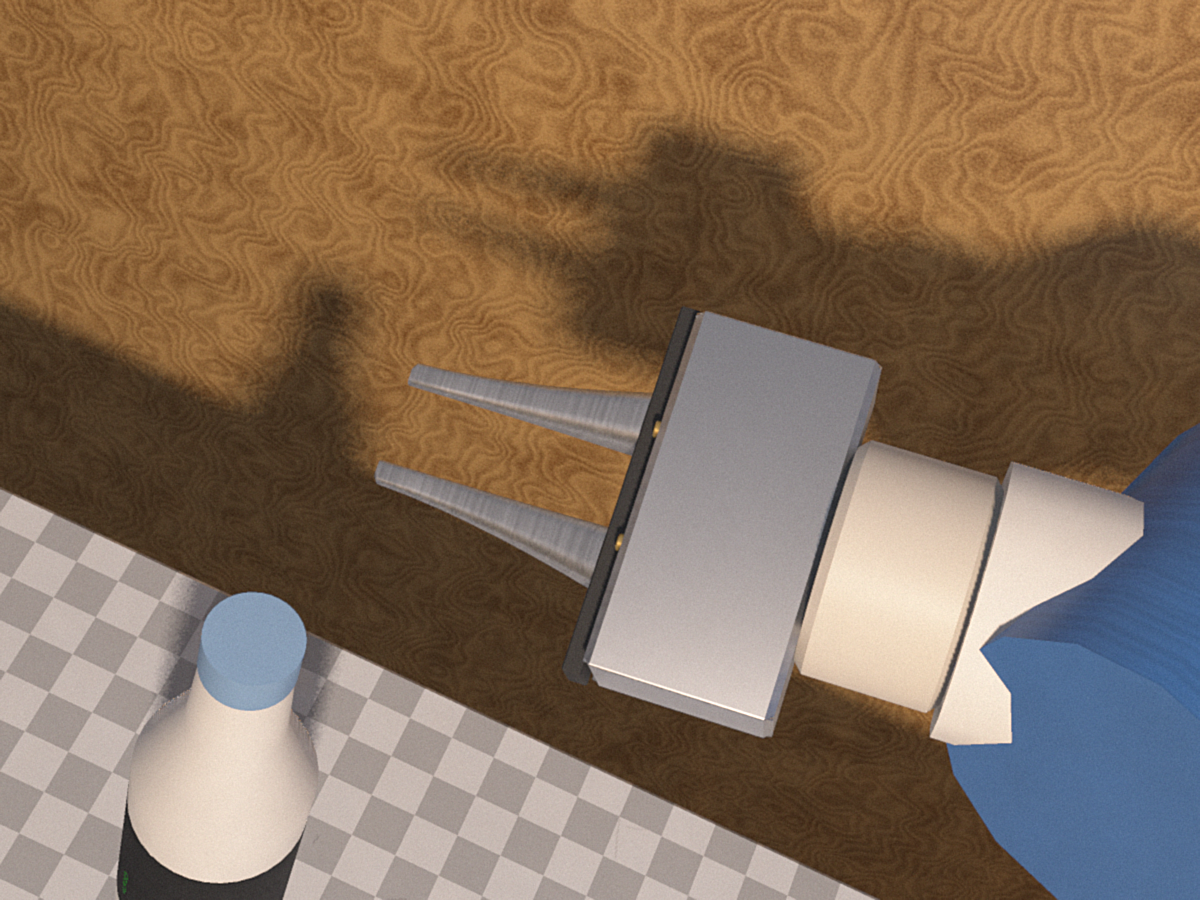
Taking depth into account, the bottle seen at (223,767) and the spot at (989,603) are 24.2 cm apart.
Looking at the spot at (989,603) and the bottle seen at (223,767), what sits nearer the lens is the spot at (989,603).
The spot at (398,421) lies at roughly 112.4 cm from the camera.
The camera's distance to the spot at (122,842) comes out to 73.7 cm.
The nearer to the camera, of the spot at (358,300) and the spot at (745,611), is the spot at (745,611).
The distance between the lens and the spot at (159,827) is 68.2 cm.
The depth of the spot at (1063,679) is 55.2 cm.
